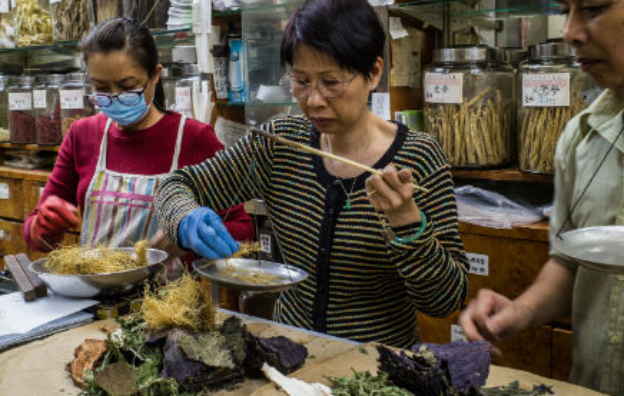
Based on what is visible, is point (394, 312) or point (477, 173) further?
point (477, 173)

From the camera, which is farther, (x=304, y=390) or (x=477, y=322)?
(x=477, y=322)

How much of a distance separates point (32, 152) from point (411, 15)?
2963 millimetres

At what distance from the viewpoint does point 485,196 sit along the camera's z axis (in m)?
2.48

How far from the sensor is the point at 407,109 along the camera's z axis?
273cm

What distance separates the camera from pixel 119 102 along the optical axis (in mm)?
2225

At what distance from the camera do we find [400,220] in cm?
145

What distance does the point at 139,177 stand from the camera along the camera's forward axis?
2367 millimetres

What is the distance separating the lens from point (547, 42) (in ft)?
8.04

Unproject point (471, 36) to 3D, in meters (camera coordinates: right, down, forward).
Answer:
(0.67, -0.68, 2.78)

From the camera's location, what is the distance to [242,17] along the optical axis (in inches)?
125

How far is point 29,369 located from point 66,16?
3025 mm

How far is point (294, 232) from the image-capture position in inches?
70.9

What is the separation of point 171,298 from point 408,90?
5.08 ft

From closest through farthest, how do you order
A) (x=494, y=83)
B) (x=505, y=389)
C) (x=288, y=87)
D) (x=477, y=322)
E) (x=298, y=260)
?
(x=505, y=389) → (x=477, y=322) → (x=298, y=260) → (x=494, y=83) → (x=288, y=87)

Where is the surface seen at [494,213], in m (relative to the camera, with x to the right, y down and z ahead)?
(0.66, 0.06, 2.39)

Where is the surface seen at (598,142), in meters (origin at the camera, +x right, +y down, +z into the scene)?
(0.67, -0.13, 1.56)

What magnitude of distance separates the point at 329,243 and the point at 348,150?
270mm

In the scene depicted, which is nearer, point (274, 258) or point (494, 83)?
point (494, 83)

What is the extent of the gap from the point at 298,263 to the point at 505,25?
1657mm

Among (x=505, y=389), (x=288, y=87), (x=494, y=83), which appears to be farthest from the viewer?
(x=288, y=87)

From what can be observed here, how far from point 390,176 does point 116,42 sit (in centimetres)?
123

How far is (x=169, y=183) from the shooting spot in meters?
1.88
